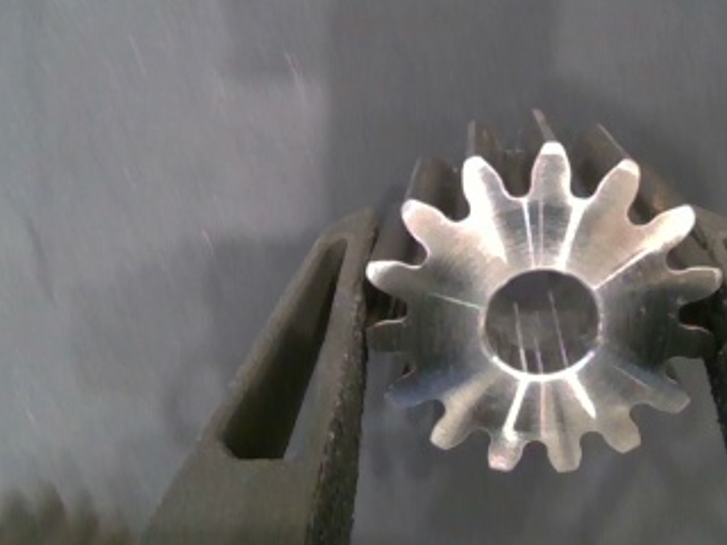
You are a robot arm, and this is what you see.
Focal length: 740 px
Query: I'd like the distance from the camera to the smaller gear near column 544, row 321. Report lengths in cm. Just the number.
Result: 10.1
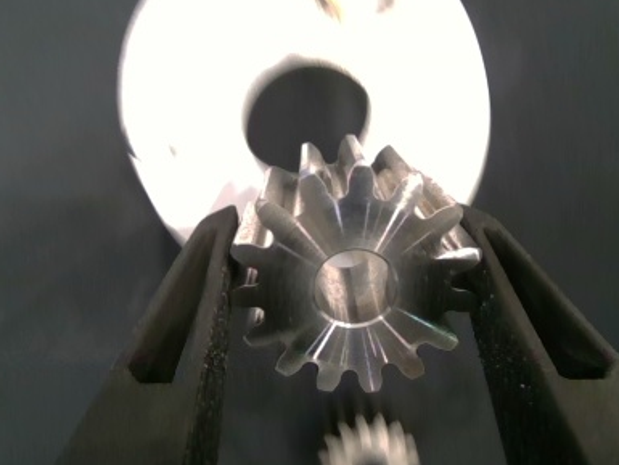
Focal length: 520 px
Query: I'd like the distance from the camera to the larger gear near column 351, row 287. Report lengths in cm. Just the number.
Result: 10.5
